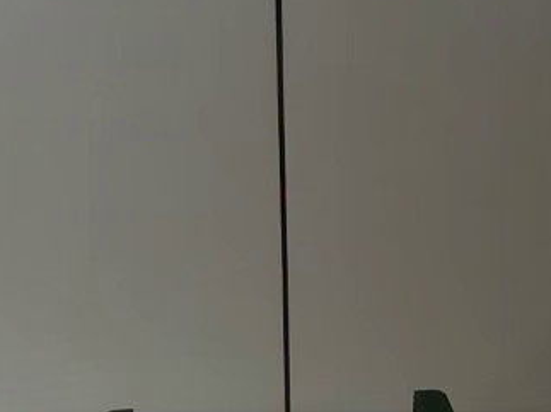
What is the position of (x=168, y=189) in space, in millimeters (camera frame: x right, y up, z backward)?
(-79, 12, -494)

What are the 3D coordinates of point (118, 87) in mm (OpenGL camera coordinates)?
(-110, 83, -472)

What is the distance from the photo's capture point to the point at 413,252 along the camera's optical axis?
0.505 metres

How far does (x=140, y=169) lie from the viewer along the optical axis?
0.490m

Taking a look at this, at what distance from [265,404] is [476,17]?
0.335 m

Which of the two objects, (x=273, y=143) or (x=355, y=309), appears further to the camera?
(x=355, y=309)

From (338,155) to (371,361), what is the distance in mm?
170

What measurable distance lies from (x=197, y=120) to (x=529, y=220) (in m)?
0.253

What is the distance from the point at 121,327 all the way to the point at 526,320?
31.6 cm

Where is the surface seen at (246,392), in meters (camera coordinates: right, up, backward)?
(-0.024, -0.153, -0.544)

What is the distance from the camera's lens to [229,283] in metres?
0.516

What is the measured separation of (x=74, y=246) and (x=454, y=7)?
32.3 centimetres

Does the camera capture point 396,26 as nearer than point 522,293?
Yes

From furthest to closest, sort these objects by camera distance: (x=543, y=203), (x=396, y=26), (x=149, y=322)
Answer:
(x=149, y=322) > (x=543, y=203) > (x=396, y=26)

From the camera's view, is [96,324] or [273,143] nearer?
[273,143]

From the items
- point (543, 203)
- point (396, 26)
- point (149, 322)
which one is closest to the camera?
point (396, 26)

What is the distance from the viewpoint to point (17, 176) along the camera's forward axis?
1.618 feet

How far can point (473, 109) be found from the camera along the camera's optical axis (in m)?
0.472

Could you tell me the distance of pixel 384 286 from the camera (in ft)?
1.685

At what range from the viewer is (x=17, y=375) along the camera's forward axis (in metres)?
0.545

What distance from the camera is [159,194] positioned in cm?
49.5

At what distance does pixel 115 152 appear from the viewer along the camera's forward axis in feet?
1.595

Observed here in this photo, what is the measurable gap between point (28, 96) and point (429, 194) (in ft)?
0.972
